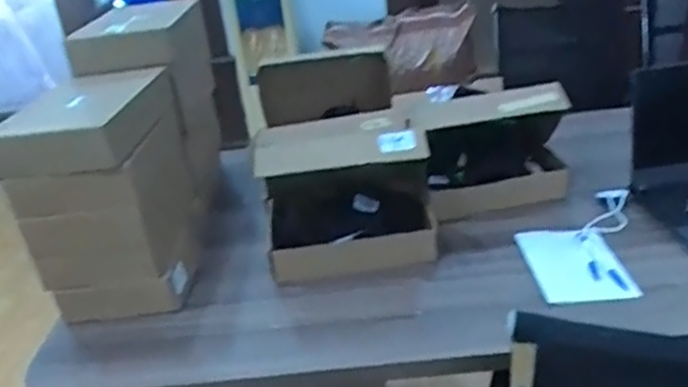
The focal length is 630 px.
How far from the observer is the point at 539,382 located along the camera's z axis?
2.527ft

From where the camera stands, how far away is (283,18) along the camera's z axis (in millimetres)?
2666

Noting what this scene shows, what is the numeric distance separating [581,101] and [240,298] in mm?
1599

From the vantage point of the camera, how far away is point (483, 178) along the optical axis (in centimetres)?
129.5

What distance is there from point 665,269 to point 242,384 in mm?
707

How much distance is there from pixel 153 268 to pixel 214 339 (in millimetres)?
155

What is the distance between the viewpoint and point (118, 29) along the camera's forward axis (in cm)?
116.9

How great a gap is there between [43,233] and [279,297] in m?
0.393

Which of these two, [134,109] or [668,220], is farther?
[668,220]

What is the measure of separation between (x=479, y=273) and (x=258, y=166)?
418 millimetres

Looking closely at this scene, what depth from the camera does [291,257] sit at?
1085mm

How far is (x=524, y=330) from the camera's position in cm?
69.2

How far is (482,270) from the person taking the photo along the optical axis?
3.533 feet

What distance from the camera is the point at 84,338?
1.057 metres

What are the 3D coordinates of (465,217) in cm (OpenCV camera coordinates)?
(24.4, 4.8, 125.5)

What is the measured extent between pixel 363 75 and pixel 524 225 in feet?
1.742

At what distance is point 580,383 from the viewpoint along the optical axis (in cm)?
76.5

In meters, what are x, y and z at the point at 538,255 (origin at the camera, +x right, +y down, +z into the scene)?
(0.338, 0.108, 1.091)

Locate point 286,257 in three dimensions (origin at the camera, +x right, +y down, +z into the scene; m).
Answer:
(-0.100, 0.110, 1.084)

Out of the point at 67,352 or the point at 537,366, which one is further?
the point at 67,352

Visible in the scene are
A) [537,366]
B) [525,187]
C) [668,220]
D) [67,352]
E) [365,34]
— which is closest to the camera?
[537,366]

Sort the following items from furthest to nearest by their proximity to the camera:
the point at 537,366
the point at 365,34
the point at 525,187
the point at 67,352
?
the point at 365,34, the point at 525,187, the point at 67,352, the point at 537,366

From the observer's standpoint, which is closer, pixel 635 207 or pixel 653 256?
pixel 653 256
